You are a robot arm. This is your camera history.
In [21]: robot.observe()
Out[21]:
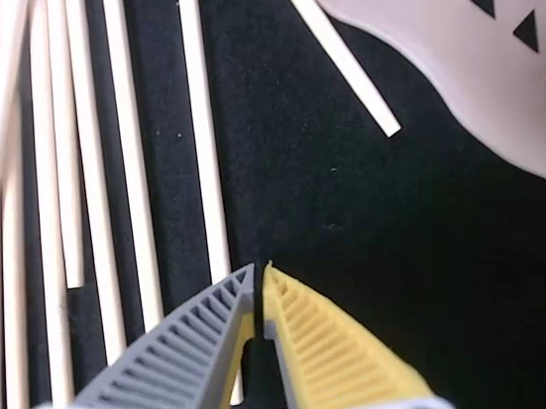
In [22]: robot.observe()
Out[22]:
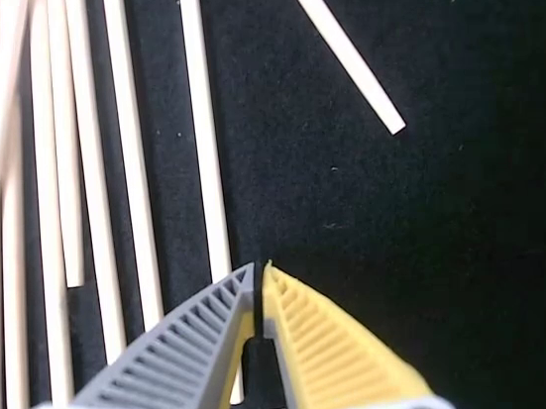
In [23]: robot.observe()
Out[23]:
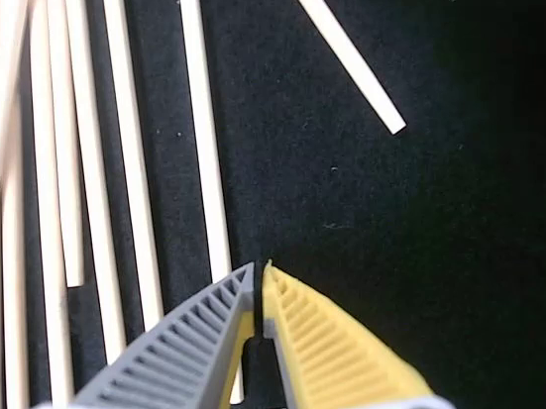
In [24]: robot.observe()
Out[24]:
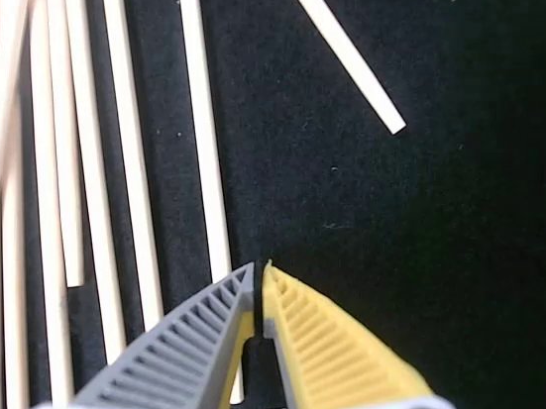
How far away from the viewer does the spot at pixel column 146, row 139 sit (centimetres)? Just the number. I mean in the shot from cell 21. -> 14.8
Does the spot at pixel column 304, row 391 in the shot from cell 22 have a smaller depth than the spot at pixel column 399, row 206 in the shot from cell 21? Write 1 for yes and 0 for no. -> 1
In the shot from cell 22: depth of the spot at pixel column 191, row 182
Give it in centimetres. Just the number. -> 14.5
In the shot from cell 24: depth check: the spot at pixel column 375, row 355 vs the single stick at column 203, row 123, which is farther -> single stick at column 203, row 123
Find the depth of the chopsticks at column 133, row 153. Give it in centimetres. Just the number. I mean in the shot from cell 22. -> 14.6
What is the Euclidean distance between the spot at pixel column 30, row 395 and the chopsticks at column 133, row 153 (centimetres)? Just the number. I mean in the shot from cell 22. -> 8.7
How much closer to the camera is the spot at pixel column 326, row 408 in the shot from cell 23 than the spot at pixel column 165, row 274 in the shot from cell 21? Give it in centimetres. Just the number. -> 6.8
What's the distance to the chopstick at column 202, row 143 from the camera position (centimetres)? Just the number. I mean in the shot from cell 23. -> 14.4
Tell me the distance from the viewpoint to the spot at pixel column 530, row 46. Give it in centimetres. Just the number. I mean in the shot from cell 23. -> 13.7
